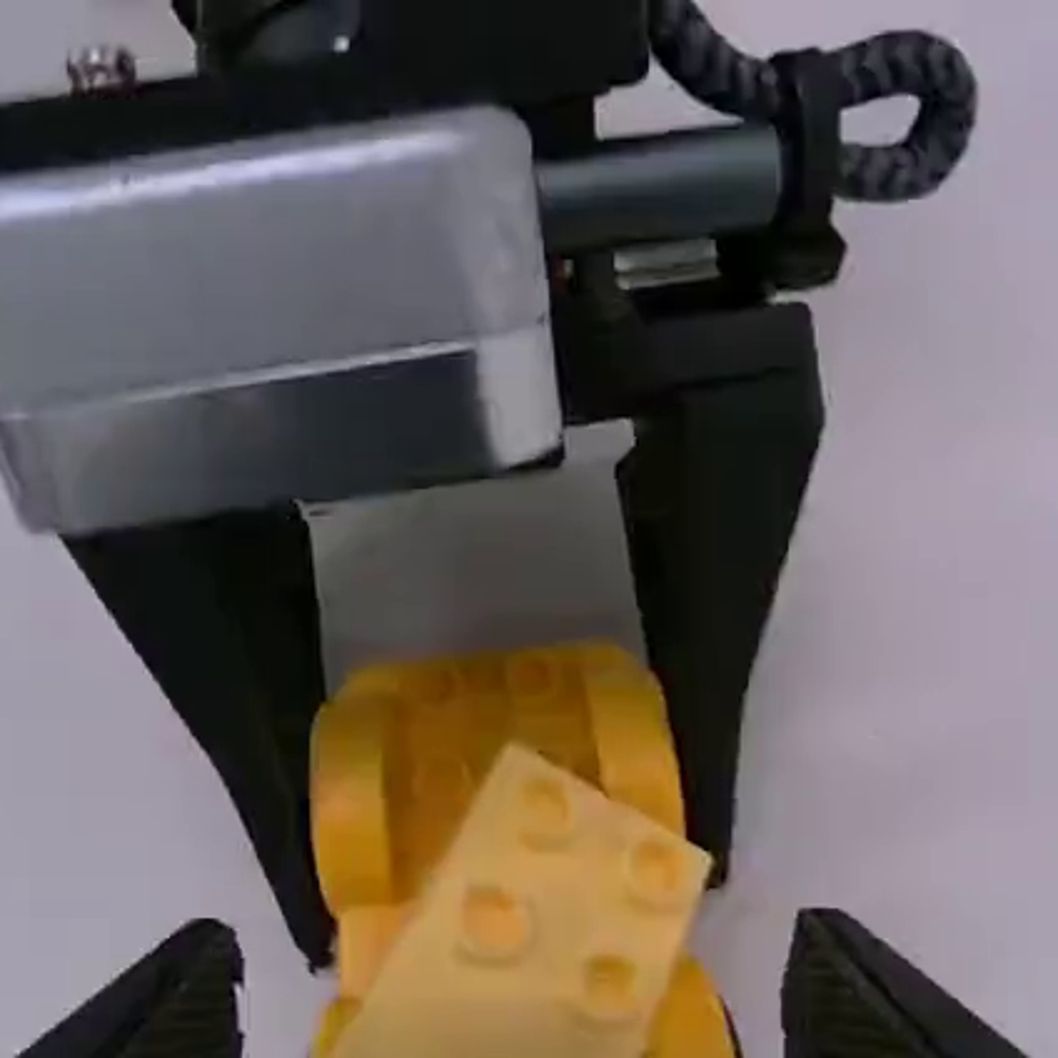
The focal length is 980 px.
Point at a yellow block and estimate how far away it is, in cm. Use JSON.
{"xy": [490, 1054], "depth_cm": 11.6}
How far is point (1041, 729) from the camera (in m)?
0.177
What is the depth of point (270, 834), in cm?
14.4
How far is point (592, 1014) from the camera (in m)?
0.117
